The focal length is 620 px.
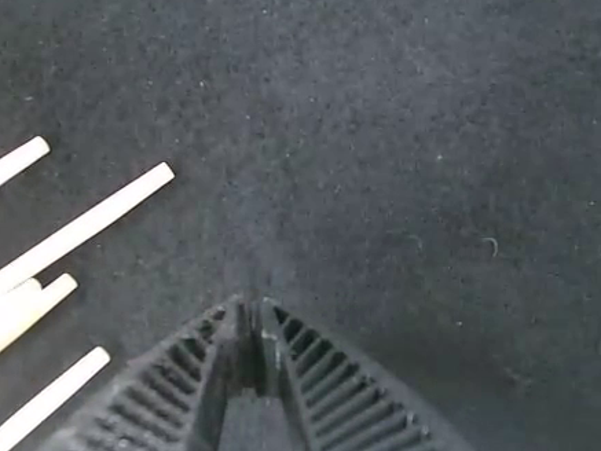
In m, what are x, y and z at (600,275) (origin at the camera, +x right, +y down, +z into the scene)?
(0.070, 0.012, 0.147)

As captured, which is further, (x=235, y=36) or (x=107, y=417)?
(x=235, y=36)

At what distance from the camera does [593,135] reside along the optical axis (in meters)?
0.152

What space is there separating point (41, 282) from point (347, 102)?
0.294 ft

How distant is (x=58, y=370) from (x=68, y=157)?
2.13 inches

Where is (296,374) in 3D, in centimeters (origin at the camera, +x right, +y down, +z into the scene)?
(-0.1, 2.6, 10.7)

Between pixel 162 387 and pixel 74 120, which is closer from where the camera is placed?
pixel 162 387

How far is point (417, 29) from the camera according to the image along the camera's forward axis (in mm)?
160

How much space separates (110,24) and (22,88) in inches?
1.14

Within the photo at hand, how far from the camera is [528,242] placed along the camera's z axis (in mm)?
150

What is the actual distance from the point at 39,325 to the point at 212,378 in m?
0.070

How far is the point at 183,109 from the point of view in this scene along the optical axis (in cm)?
16.2

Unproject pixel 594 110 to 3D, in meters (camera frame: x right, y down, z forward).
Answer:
(0.071, -0.028, 0.152)

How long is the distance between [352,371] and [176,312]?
0.202 feet

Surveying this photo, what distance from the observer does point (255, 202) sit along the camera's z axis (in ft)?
0.513

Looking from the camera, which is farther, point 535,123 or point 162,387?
point 535,123

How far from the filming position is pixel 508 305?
0.148 m

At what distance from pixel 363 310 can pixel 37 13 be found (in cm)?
11.8

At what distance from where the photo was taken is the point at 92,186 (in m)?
0.161

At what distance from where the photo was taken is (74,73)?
16.6 cm

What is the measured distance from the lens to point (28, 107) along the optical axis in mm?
166
